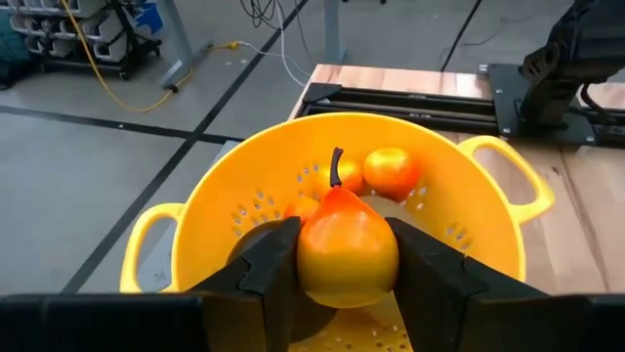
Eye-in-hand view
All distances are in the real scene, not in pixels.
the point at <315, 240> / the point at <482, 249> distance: 4 inches.
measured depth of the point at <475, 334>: 2 inches.
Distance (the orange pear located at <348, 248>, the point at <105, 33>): 114 inches.
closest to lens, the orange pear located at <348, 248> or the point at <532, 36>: The orange pear located at <348, 248>.
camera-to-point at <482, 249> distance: 6 inches.
